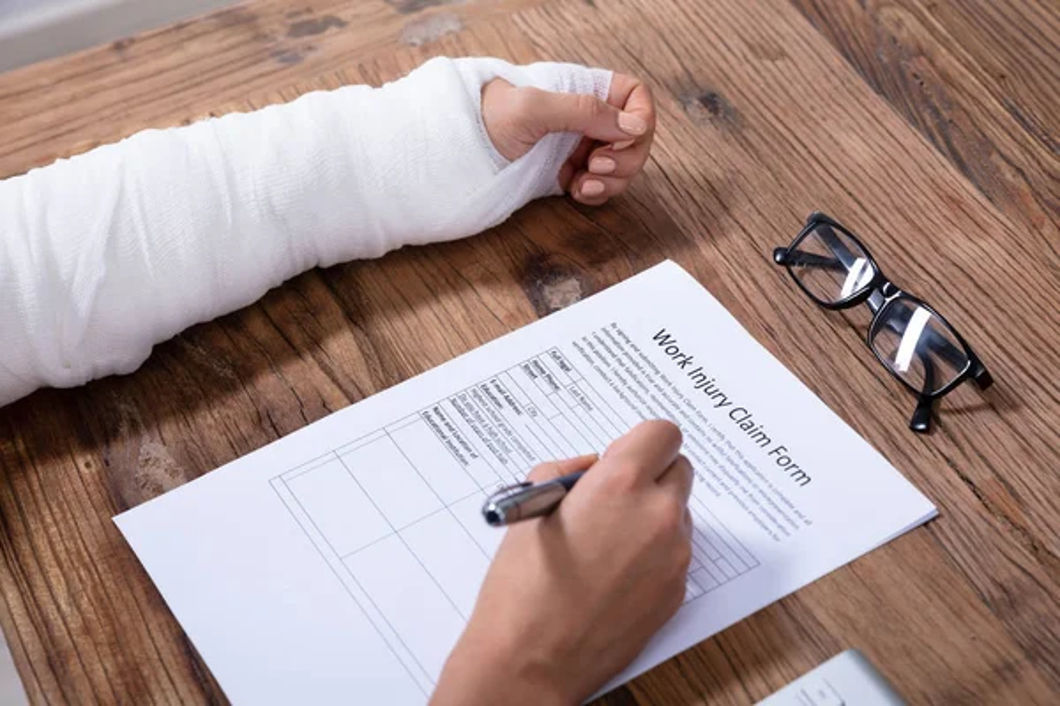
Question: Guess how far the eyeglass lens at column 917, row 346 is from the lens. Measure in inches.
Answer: 39.3

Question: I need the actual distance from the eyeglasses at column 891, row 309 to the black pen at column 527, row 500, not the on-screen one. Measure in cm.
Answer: 26.8

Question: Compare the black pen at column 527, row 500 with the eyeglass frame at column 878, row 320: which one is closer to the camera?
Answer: black pen

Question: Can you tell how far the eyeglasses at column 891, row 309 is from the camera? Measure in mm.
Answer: 1011

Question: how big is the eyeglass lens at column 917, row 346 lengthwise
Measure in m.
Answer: 0.053

